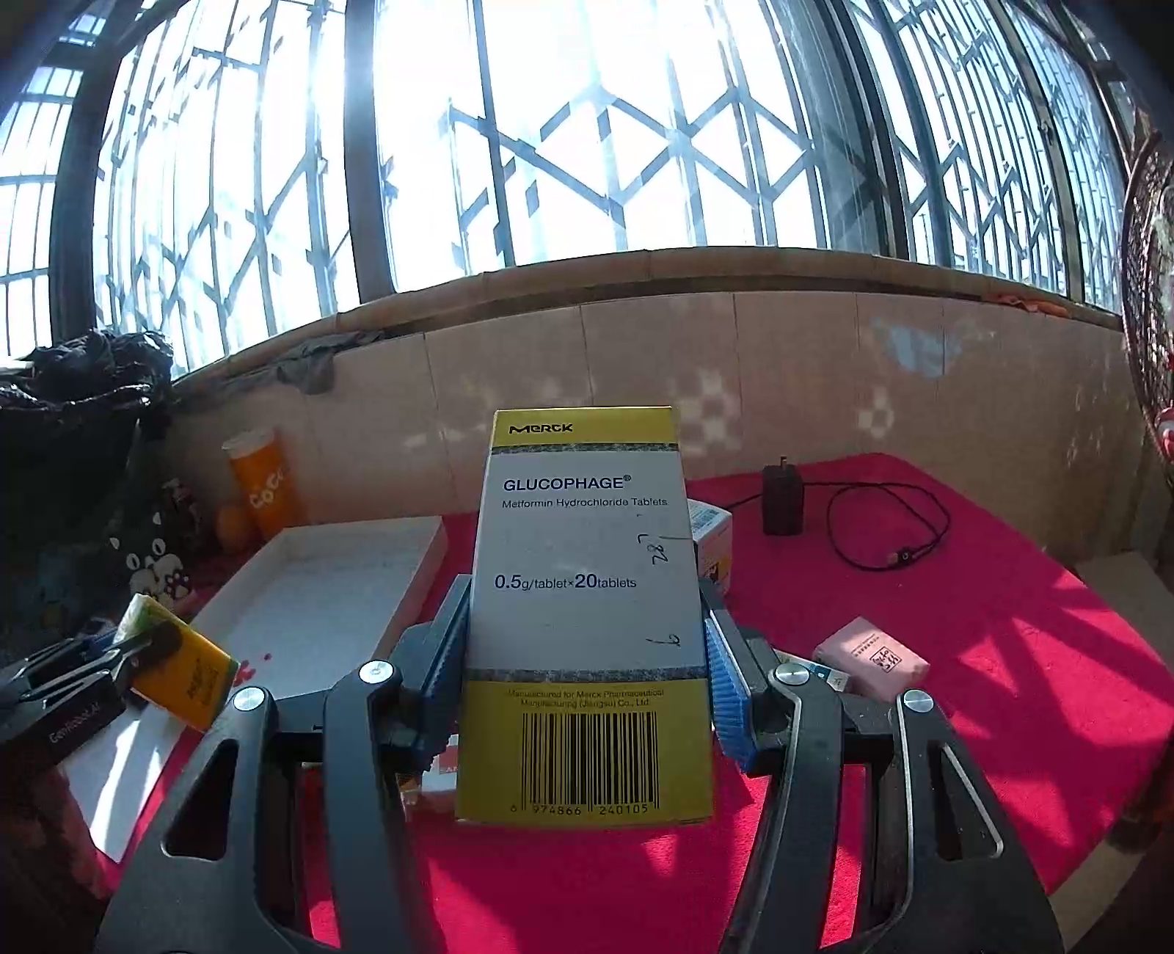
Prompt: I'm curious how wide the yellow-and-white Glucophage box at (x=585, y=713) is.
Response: Maybe 5.3cm.

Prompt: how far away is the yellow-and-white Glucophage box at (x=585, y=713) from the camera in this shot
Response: Close to 8.5cm.

